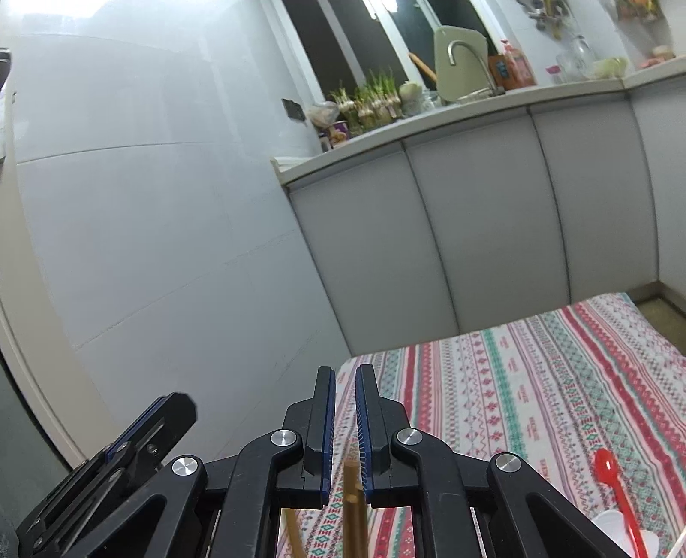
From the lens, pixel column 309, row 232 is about 100.3 cm away.
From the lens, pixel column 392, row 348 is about 107.7 cm away.
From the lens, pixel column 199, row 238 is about 59.5 cm away.
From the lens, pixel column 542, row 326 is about 48.3 cm away.
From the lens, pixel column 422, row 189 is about 86.2 cm away.
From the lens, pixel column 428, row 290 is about 96.9 cm away.
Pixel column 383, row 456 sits 6.2 cm from the camera.
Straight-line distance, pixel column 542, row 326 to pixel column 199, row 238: 67.2 cm.
